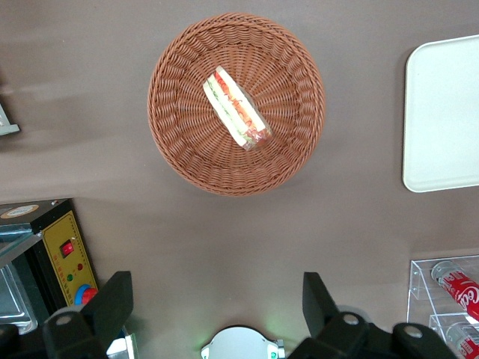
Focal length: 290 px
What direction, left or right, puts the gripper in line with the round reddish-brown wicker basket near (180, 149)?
Left

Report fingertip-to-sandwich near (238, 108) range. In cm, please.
31.5 centimeters

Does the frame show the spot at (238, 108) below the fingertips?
No

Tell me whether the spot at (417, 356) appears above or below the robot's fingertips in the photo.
Below

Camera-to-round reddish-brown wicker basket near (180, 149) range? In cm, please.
52.7 centimeters

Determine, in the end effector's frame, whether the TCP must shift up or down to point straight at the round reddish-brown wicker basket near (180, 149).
Up

